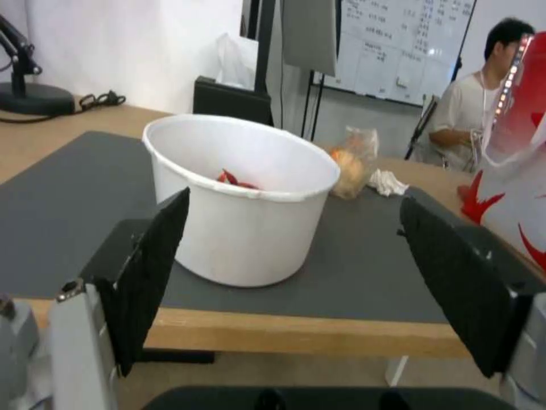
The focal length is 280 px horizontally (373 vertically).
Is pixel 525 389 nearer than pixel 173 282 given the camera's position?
Yes

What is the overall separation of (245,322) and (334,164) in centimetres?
17.5

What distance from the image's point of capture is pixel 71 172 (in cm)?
40.4

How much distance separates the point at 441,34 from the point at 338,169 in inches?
130.57

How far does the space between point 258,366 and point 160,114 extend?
2.886 feet

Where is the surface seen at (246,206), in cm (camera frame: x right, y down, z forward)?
(-2.3, 0.0, 24.4)

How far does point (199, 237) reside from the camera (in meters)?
0.266

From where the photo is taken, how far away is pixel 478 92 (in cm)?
184.1

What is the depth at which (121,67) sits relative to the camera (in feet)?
2.458

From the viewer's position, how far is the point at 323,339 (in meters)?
0.281

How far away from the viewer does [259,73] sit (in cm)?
94.3

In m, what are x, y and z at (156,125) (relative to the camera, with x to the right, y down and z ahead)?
(-0.140, -0.073, 0.331)

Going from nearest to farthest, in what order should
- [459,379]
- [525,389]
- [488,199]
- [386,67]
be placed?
[525,389]
[488,199]
[459,379]
[386,67]

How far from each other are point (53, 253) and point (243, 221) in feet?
0.646

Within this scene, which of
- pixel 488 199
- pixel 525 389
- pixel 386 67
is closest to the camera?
pixel 525 389

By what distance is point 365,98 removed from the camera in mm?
3152

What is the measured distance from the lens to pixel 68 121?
22.73 inches

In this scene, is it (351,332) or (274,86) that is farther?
(274,86)

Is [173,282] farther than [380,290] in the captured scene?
No

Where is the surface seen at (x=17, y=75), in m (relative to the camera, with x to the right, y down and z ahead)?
(-0.540, -0.207, 0.577)

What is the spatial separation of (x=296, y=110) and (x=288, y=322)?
2.957m

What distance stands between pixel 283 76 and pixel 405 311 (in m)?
2.871

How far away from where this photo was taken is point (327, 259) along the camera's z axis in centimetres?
37.0
